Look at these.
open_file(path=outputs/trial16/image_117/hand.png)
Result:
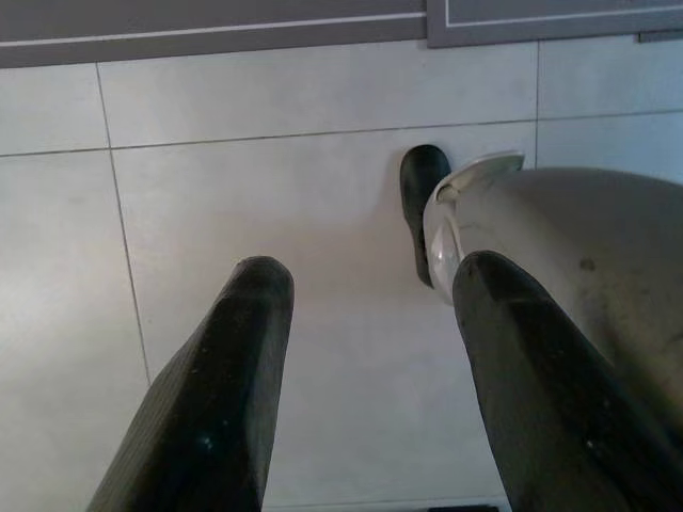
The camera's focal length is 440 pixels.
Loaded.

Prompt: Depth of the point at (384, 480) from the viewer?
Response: Looking through the camera, the point at (384, 480) is about 680 millimetres away.

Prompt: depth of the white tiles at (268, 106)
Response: The white tiles at (268, 106) are at a depth of 562 millimetres.

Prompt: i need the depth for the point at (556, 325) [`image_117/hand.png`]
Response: The camera is separated from the point at (556, 325) by 69 millimetres.

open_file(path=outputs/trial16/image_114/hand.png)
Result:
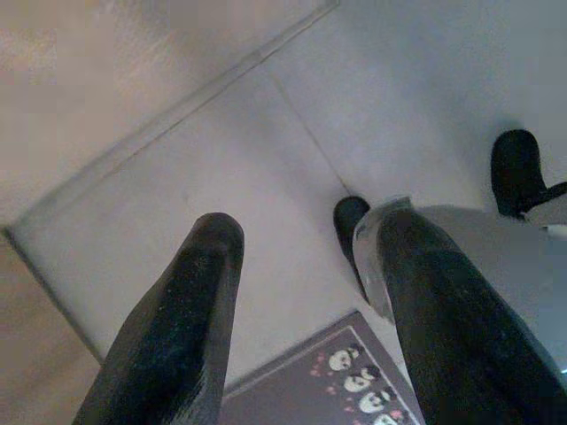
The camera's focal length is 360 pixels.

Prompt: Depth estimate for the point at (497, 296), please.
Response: Looking through the camera, the point at (497, 296) is about 64 millimetres away.

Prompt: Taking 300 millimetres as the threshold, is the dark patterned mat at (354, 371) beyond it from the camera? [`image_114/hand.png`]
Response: Yep.

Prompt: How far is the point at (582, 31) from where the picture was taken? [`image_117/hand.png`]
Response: The distance from the camera to the point at (582, 31) comes out to 533 millimetres.

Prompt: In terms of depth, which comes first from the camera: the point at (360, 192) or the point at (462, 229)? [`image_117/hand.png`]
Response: When the point at (360, 192) and the point at (462, 229) are compared by distance to the camera, the closer is the point at (462, 229).

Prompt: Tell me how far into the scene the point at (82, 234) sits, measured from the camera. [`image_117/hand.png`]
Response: The picture puts the point at (82, 234) at a depth of 604 millimetres.

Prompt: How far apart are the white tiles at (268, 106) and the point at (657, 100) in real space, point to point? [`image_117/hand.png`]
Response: The distance of the white tiles at (268, 106) from the point at (657, 100) is about 509 millimetres.

